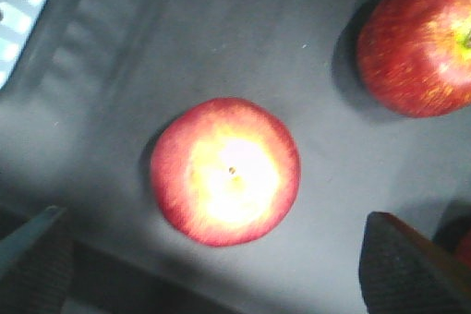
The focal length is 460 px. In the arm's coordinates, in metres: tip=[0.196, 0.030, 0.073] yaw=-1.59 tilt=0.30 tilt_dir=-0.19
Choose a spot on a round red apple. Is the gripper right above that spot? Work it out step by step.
Round red apple: pixel (224, 167)
Where the gripper would land: (206, 172)
Gap right in the picture ≈ 0.008 m
Gap up in the picture ≈ 0.002 m
Picture right, in the arm's axes = (cos(yaw), sin(yaw)) = (cos(-1.59), sin(-1.59)) = (-0.019, -1.000)
Picture up, in the arm's axes = (-sin(yaw), cos(yaw)) = (1.000, -0.019)
Move = gap right * picture right + gap up * picture up = 0.008 * (-0.019, -1.000) + 0.002 * (1.000, -0.019) = (0.002, -0.008) m
New position = tip + move = (0.196, 0.030) + (0.002, -0.008) = (0.198, 0.022) m
Length of the move = sqrt(0.002^2 + (-0.008)^2) = 0.008 m
Lined up (within 0.02 m)? 0.008 < 0.02, so yes
